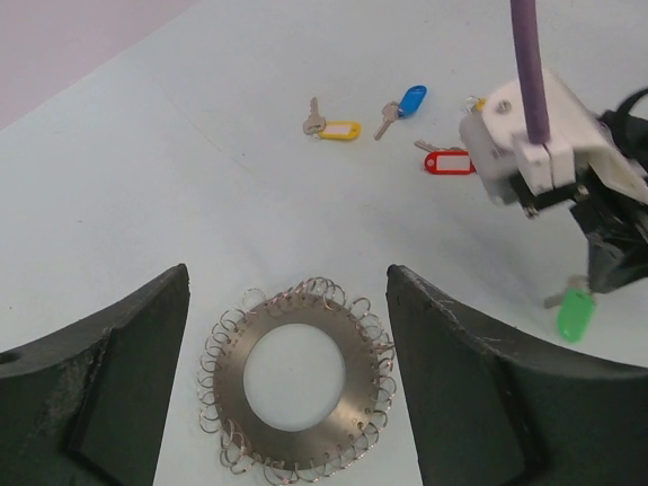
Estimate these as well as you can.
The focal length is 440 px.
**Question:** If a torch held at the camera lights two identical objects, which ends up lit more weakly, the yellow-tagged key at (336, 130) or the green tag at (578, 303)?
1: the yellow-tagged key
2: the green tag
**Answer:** 1

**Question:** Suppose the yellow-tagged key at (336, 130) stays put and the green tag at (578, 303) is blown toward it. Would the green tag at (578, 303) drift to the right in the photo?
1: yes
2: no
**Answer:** 2

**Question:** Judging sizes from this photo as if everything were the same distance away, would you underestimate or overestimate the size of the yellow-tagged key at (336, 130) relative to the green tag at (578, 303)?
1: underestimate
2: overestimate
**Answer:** 1

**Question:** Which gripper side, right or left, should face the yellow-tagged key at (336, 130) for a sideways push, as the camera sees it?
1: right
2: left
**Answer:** 1

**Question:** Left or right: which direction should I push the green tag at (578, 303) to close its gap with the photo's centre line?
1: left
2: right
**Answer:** 1

